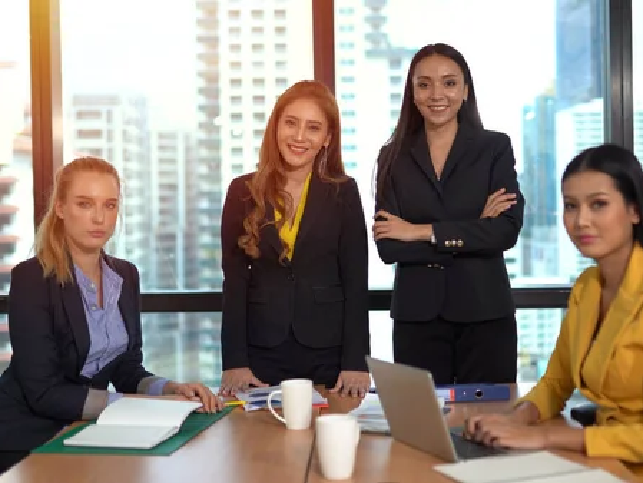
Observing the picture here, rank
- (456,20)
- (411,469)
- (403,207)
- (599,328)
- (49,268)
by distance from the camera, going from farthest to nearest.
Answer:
(456,20) → (403,207) → (49,268) → (599,328) → (411,469)

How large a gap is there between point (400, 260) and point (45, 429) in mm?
1274

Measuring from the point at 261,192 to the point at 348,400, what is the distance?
85cm

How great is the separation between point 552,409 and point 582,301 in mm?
280

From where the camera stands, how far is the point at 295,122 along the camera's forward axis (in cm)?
288

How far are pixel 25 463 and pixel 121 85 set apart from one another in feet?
8.63

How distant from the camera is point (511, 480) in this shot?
1549 millimetres

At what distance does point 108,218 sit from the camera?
2.62m

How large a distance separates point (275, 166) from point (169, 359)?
156 centimetres

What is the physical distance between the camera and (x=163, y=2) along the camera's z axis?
4.07 metres

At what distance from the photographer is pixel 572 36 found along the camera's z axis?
4.03 meters

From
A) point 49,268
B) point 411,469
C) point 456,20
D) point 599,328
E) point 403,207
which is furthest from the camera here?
point 456,20

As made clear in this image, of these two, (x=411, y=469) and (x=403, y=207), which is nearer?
(x=411, y=469)

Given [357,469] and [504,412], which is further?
[504,412]

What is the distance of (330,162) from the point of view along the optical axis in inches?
119

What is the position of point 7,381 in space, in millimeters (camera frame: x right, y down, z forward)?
(-872, 390, 2453)

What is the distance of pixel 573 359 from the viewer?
2094 mm

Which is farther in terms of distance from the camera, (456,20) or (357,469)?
(456,20)

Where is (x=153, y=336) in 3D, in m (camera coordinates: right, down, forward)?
(-0.78, 0.44, 4.11)

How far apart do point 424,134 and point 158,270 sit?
1.55m

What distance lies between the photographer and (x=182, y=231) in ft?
13.4

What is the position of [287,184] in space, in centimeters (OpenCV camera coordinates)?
(-12, -19, 295)

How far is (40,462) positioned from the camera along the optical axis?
176cm
